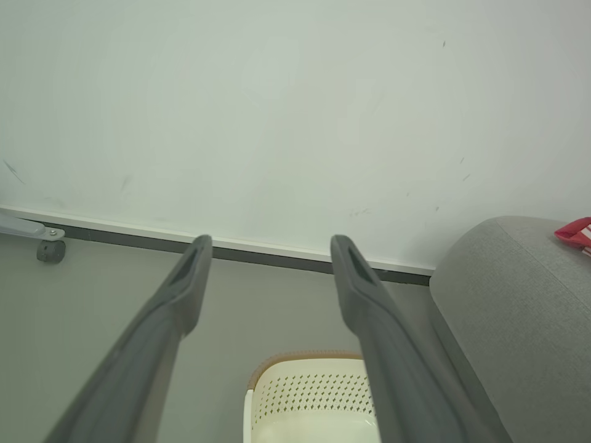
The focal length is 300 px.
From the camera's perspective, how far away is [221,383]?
52.2cm

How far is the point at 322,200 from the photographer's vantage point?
2.384 ft

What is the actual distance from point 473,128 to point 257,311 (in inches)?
24.61

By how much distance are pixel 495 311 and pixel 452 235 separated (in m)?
0.31

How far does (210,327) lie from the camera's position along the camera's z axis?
24.19 inches

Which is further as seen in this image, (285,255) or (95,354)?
(285,255)

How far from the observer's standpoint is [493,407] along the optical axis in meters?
0.50

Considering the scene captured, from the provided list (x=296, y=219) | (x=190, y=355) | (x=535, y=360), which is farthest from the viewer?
(x=296, y=219)

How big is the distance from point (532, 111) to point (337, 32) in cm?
45.4

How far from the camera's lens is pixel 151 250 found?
74.4 centimetres

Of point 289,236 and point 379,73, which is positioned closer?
point 379,73

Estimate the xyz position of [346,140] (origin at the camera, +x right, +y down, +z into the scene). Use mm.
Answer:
(111, -175, 658)

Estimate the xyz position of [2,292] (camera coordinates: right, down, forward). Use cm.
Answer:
(-60.4, 14.6, 53.6)

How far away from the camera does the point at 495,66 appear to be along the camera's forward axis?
60.6 cm

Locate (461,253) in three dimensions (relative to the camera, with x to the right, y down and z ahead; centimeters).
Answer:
(35.2, 6.8, 65.0)

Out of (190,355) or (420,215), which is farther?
(420,215)

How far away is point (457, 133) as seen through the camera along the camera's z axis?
67.2cm

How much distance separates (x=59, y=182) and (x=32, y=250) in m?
0.18

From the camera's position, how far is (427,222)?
2.573 ft

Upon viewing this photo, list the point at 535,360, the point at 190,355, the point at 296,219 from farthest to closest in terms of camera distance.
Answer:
the point at 296,219 > the point at 190,355 > the point at 535,360

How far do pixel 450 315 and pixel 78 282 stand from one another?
81.1 centimetres

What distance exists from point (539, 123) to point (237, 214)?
701 millimetres

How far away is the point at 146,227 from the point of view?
71.6 centimetres
